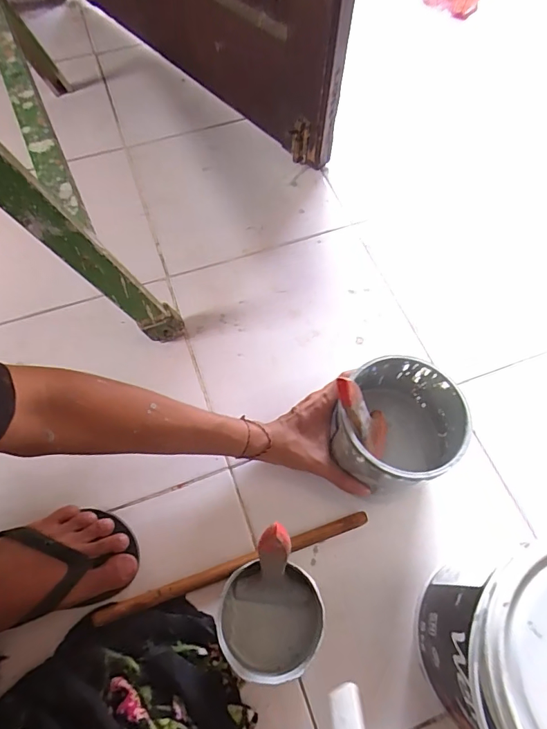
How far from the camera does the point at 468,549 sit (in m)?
0.480

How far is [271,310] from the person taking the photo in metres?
0.621

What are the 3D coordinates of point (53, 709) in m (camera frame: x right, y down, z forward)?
(-0.202, 0.316, 0.402)

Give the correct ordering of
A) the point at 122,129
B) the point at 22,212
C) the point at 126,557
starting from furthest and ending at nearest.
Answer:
the point at 122,129 > the point at 126,557 > the point at 22,212

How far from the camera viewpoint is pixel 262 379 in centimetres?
57.9

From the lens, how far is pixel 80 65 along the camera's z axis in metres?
0.805

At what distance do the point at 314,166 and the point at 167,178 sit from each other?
0.241 metres

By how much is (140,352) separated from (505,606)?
1.614 feet

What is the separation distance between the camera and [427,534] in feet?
1.592

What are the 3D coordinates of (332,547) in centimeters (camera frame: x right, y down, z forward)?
(6.7, 20.8, 49.6)

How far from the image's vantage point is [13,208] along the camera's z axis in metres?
0.367

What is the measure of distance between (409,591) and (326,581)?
0.088 m

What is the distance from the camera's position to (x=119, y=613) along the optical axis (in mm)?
447

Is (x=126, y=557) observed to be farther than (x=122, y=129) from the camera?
No

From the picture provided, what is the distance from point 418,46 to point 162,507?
3.698 feet

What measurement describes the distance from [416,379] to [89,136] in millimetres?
676

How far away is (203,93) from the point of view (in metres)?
0.822

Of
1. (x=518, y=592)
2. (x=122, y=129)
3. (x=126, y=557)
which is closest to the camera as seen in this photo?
(x=518, y=592)

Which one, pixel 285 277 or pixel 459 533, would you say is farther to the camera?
pixel 285 277

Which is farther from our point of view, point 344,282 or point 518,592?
point 344,282

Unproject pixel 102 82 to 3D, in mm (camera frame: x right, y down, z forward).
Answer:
(-317, -525, 811)

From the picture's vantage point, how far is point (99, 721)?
39.1cm

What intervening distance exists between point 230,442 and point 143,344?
0.227 metres
